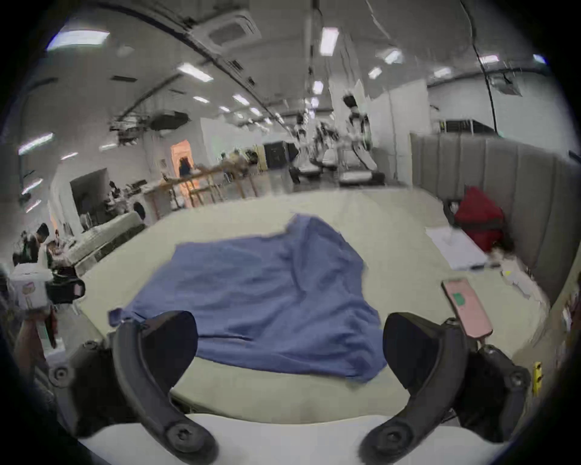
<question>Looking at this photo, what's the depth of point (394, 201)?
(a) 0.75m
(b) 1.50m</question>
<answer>(a) 0.75m</answer>
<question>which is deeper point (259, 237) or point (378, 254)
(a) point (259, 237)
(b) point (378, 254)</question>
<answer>(a) point (259, 237)</answer>
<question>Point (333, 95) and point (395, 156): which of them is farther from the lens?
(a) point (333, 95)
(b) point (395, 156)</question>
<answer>(a) point (333, 95)</answer>
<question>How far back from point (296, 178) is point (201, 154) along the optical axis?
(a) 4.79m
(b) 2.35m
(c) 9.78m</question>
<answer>(b) 2.35m</answer>
